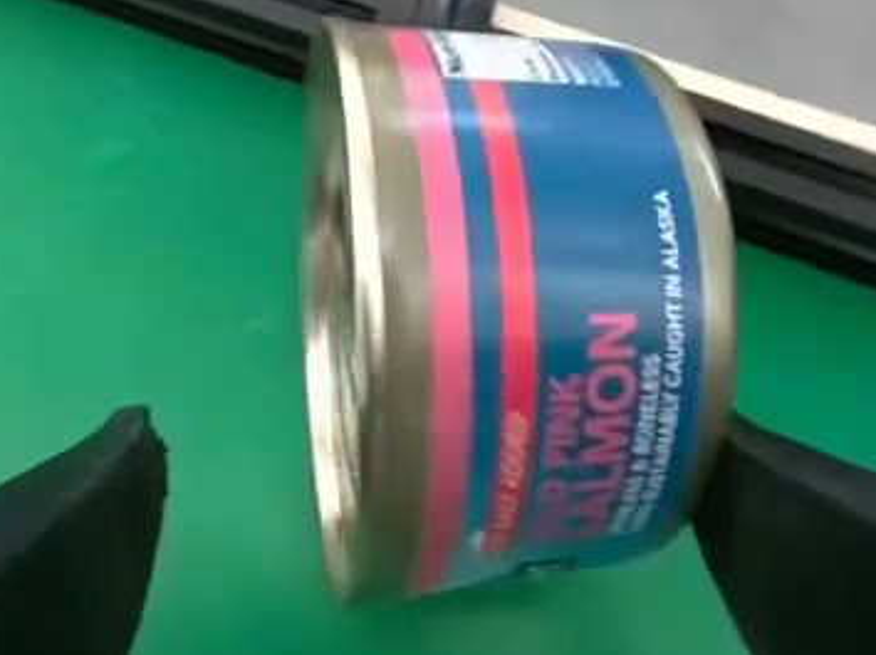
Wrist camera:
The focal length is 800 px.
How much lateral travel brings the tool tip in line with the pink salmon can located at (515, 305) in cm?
0.7 to the right
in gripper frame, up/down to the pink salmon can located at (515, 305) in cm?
2.8 up
